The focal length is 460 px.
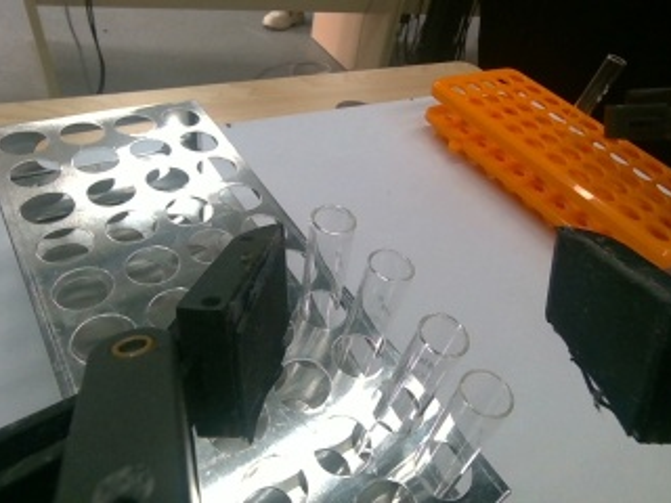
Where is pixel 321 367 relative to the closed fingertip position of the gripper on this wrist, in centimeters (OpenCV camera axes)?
(-2.4, 3.8, 4.8)

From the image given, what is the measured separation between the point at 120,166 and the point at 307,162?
0.566 ft

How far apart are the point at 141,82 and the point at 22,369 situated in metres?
1.738

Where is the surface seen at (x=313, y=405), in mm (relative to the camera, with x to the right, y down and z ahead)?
(-7, 50, 148)

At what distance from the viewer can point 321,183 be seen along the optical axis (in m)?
0.349

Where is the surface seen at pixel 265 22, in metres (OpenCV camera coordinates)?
(-0.349, -1.161, 2.327)

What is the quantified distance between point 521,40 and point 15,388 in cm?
141.8

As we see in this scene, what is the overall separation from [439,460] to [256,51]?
2.212 metres

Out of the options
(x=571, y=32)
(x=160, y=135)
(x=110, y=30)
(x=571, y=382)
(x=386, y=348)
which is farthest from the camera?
(x=110, y=30)

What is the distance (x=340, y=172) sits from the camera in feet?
1.191

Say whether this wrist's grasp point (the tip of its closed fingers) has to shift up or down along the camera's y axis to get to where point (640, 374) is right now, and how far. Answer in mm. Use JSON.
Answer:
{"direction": "down", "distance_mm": 19}

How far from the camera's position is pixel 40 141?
21.8 cm

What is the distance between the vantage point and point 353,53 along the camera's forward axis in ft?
6.649

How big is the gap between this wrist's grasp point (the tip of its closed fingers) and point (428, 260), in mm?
205

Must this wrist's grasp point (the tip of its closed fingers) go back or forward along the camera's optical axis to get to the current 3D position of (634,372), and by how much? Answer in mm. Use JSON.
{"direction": "back", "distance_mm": 37}

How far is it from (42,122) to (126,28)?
214.1cm

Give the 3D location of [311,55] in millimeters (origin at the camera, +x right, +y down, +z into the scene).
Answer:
(-109, -929, 2166)

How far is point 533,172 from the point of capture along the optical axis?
0.344m

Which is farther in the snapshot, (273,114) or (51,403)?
(273,114)

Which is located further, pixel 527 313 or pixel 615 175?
pixel 615 175

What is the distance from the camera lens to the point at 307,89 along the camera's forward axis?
0.493m

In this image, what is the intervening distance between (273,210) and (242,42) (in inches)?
85.15

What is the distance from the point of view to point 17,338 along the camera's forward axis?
0.229m

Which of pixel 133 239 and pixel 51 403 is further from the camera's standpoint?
pixel 51 403

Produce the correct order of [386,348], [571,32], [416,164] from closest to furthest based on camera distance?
1. [386,348]
2. [416,164]
3. [571,32]

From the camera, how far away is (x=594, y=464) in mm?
225

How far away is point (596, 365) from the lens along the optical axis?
0.276 feet
